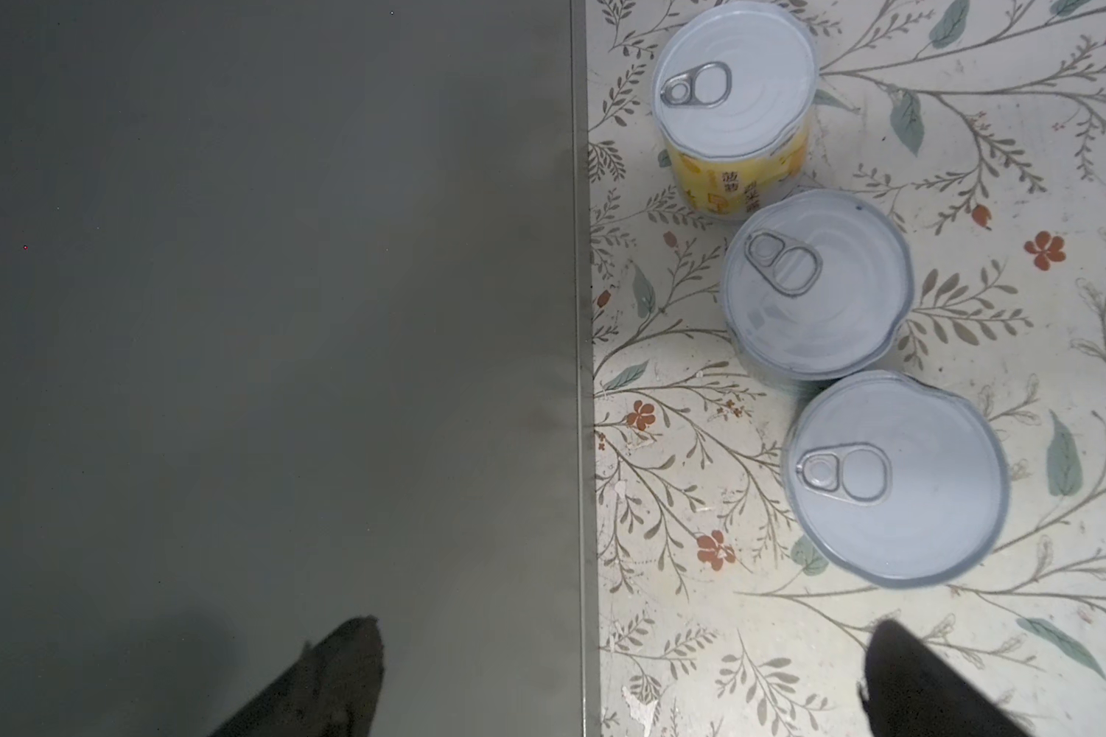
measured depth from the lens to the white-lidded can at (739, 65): 22.8 centimetres.
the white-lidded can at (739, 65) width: 7.4 centimetres.
